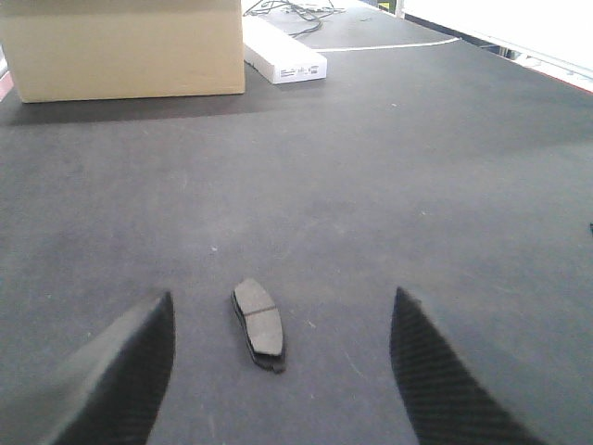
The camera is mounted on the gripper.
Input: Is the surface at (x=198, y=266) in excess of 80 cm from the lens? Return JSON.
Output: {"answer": false}
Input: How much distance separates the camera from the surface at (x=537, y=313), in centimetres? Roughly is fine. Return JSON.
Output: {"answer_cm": 44}
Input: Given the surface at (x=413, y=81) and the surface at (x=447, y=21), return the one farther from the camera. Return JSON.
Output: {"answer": "surface at (x=447, y=21)"}
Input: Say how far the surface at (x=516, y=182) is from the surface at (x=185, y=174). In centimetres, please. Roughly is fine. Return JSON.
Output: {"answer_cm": 49}
